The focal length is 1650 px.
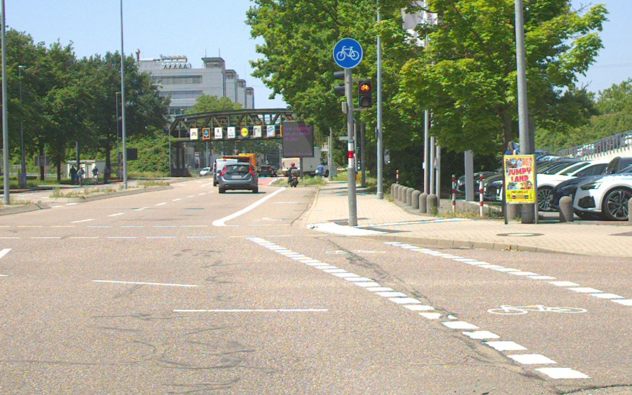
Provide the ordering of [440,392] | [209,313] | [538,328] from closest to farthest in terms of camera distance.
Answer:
1. [440,392]
2. [538,328]
3. [209,313]

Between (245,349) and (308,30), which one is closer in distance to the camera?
(245,349)

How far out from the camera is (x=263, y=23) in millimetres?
79091

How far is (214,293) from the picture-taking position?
1682cm

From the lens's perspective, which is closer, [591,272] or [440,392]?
[440,392]

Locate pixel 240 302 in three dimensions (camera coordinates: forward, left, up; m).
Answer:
(15.88, 0.73, -1.00)

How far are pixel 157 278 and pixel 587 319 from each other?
6.46 meters

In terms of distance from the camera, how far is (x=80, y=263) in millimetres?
22005

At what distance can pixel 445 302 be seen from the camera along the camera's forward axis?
1567 centimetres

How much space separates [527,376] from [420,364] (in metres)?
0.98

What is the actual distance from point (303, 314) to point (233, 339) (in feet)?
6.34

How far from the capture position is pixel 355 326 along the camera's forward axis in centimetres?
1374

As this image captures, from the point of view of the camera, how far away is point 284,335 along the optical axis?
13081 millimetres

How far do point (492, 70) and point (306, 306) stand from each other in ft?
58.9

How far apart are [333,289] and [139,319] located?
11.1 feet

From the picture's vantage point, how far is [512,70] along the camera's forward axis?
34.1 meters

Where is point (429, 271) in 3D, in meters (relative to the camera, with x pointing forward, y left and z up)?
(19.62, -1.35, -0.88)

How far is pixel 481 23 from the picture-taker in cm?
3333

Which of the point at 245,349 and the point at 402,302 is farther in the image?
the point at 402,302

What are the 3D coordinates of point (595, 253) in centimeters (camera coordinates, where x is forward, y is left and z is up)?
(2379, -404, -79)

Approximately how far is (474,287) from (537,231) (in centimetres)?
1022

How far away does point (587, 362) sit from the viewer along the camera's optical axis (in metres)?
11.4

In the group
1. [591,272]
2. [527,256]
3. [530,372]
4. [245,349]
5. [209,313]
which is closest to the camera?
[530,372]
